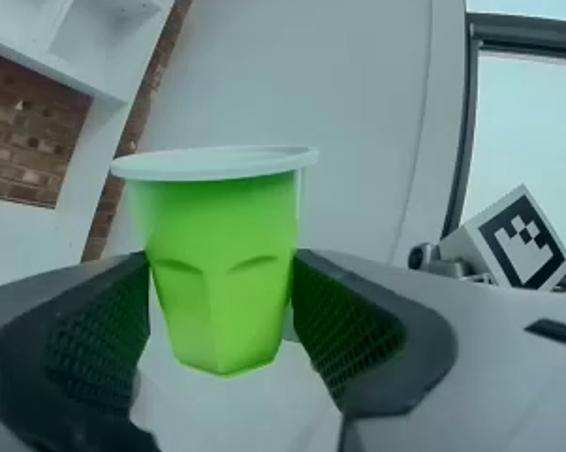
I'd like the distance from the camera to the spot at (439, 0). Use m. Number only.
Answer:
0.65
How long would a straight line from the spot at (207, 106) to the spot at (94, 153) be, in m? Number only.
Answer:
0.46
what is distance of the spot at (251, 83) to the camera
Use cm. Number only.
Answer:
91
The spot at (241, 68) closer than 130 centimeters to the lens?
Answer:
yep
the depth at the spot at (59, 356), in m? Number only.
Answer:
0.05
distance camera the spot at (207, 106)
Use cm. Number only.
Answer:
98
